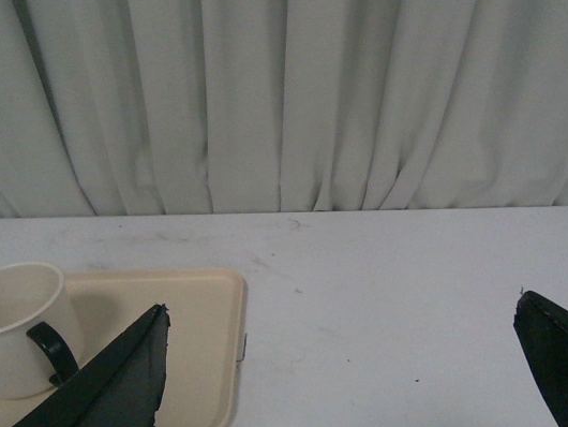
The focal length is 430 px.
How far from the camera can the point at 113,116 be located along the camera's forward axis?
52.9 centimetres

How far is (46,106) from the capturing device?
0.538 m

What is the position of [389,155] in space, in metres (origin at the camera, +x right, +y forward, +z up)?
(0.140, 0.565, 0.078)

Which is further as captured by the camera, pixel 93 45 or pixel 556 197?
pixel 556 197

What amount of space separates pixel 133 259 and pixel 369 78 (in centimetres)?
37.5

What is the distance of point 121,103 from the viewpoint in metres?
0.525

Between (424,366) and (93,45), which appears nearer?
(424,366)

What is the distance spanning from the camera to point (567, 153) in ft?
1.873

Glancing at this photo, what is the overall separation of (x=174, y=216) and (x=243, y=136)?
0.179 meters

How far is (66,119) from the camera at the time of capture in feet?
1.812

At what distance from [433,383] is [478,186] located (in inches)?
13.08

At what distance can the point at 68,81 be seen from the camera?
1.719 feet

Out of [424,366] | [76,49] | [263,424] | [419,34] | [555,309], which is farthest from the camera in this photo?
[76,49]

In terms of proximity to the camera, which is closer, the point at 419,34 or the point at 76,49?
the point at 419,34

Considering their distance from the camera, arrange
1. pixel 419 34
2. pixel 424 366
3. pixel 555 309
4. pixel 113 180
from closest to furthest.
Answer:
pixel 555 309 < pixel 424 366 < pixel 419 34 < pixel 113 180

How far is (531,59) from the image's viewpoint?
0.497 meters

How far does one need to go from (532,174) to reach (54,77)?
25.55 inches

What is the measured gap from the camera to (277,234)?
597 mm

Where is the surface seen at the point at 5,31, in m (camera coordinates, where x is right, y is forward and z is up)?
(-0.313, 0.479, 0.204)

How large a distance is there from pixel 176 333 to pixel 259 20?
0.348 meters

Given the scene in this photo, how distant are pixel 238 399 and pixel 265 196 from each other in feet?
1.018

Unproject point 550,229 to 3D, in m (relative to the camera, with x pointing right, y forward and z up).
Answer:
(0.378, 0.596, -0.022)

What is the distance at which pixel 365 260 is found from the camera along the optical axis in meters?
0.544
